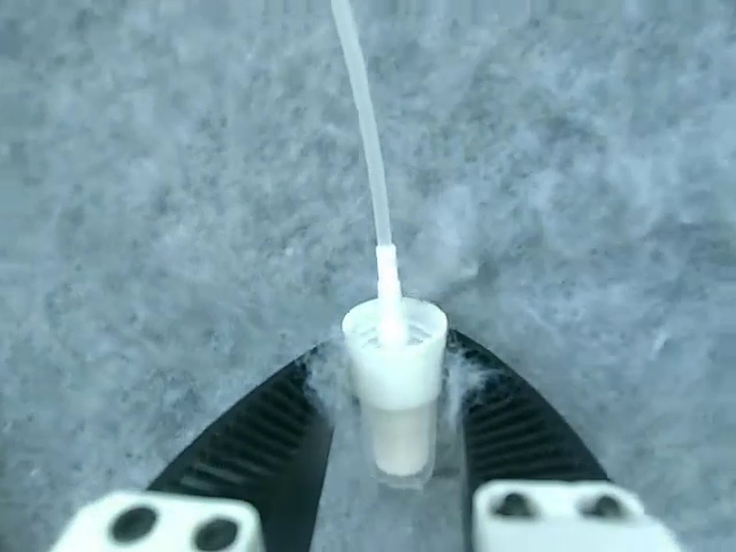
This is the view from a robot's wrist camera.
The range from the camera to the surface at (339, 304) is 13cm.
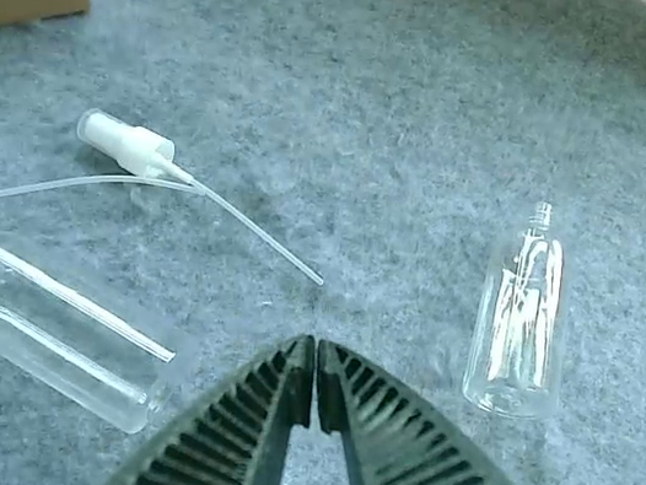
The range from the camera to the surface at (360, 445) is 9cm.
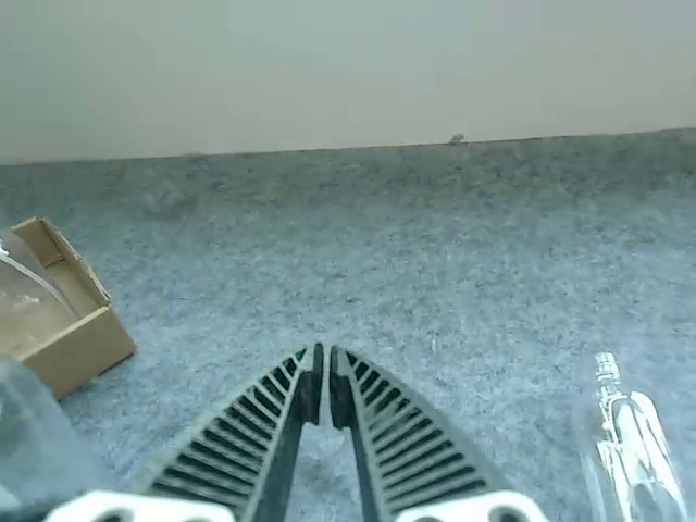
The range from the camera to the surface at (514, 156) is 43cm.
